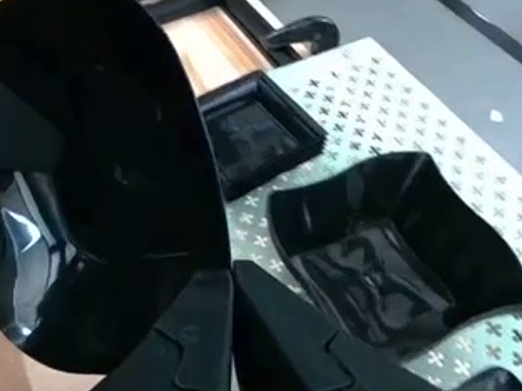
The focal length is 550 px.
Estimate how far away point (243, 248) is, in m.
0.27
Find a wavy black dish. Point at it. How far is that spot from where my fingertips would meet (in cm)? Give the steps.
Where the fingertips would meet: pixel (238, 280), depth: about 10.9 cm
Wavy black dish: pixel (402, 263), depth: about 25.2 cm
Forward = object depth - fingertip depth = 25.2 - 10.9 = 14.3 cm
Right of the fingertips: about 9.0 cm
Down from the fingertips: about 1.7 cm
Straight-line distance = sqrt(forward^2 + right^2 + down^2) = sqrt(14.3^2 + 9.0^2 + 1.7^2) = 17.0 cm
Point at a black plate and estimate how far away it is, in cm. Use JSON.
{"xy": [265, 134], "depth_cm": 29.7}
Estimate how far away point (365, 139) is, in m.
0.32
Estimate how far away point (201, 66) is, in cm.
56.2
